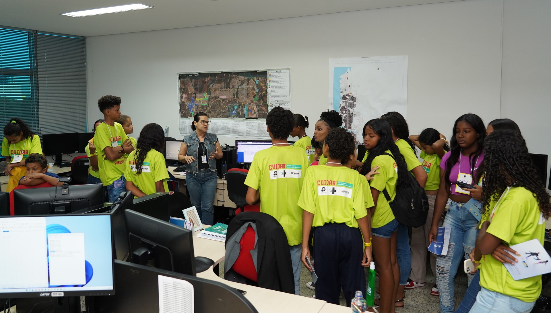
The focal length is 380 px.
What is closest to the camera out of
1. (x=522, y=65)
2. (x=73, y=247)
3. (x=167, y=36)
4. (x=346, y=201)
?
(x=73, y=247)

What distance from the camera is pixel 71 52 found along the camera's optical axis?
6465 mm

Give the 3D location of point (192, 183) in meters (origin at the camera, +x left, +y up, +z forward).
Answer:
(0.90, -0.29, 4.14)

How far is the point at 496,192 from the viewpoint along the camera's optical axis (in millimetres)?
1734

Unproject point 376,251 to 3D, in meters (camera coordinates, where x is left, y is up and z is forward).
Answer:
(-0.70, -0.66, 2.65)

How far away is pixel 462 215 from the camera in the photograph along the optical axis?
2.47 meters

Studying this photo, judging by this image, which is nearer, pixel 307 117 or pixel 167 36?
pixel 307 117

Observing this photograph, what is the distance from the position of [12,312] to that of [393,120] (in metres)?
2.57

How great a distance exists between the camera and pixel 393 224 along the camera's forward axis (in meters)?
2.58

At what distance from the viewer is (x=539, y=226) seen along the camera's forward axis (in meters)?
1.66

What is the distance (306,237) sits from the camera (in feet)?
7.70

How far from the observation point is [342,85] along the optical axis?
479cm

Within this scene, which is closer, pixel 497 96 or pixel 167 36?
pixel 497 96

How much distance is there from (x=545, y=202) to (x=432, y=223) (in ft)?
3.67

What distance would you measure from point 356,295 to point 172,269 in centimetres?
77

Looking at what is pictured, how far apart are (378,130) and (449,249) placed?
948mm

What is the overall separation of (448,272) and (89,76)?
644 centimetres

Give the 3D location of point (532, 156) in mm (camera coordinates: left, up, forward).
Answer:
(-2262, 1, 3357)

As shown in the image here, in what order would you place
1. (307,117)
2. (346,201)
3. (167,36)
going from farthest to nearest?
1. (167,36)
2. (307,117)
3. (346,201)

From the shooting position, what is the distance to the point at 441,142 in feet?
10.5

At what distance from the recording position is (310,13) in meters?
4.75

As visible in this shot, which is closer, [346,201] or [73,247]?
[73,247]

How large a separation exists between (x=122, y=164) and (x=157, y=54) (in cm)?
275
